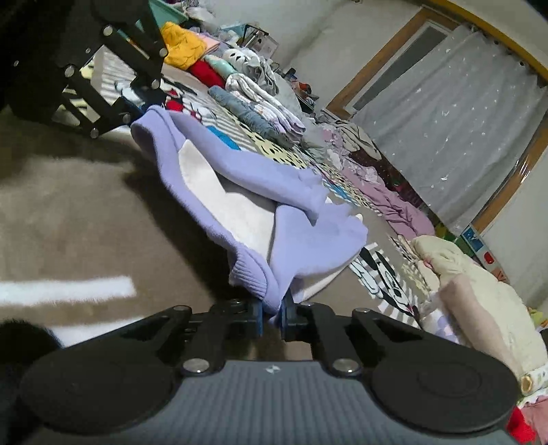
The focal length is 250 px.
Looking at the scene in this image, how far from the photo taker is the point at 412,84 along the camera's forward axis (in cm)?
146.4

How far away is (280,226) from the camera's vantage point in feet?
0.81

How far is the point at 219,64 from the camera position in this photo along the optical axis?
2.196 ft

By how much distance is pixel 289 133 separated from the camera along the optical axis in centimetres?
64.4

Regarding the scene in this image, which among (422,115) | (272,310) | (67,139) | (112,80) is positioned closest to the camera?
(272,310)

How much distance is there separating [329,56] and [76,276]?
100.40 inches

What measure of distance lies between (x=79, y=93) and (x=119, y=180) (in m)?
0.07

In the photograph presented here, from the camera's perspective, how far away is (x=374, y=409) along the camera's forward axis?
4.0 cm

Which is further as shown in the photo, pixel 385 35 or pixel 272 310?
pixel 385 35

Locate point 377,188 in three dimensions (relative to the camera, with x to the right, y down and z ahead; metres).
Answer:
(0.590, -0.237, 1.311)

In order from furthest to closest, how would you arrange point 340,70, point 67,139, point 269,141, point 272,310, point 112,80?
point 340,70 → point 269,141 → point 112,80 → point 67,139 → point 272,310

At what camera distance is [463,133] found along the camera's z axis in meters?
1.29

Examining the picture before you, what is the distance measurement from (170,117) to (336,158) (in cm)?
132.3

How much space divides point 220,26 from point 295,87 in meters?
0.79

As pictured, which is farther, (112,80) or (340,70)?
(340,70)

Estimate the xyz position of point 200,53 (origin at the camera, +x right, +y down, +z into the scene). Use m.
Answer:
(-0.230, -0.579, 0.662)

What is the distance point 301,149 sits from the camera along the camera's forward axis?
3.168ft

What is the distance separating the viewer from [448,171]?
137.1 centimetres

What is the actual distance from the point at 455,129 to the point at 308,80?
4.485 ft

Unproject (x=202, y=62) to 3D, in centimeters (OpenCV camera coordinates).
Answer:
(-22.4, -55.9, 68.6)

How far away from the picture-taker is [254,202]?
10.39 inches

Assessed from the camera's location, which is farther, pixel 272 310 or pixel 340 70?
pixel 340 70

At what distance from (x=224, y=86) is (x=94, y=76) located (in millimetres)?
497
